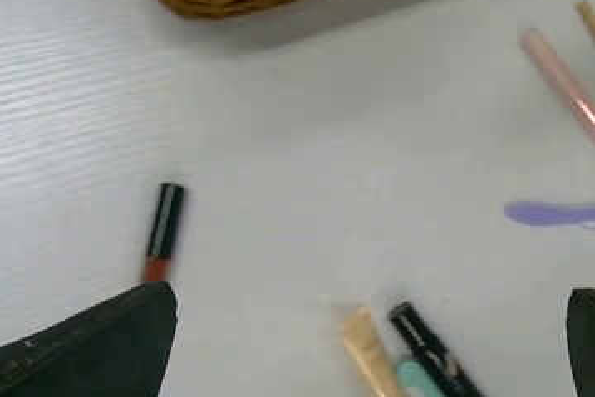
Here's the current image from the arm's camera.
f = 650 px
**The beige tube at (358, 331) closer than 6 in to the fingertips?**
No

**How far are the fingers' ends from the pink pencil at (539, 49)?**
I estimate 12 in.

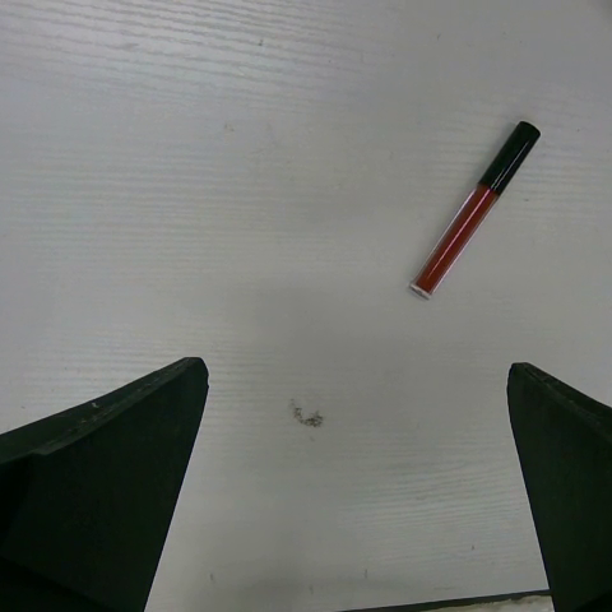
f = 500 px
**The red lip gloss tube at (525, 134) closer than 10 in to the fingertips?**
Yes

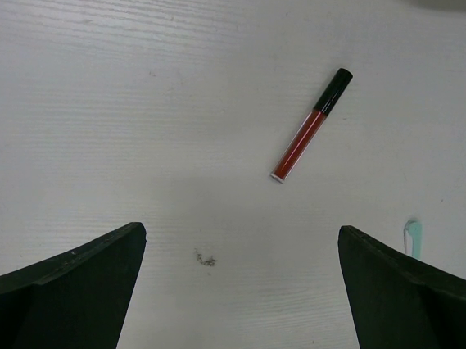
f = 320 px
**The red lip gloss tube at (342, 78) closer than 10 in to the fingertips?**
Yes

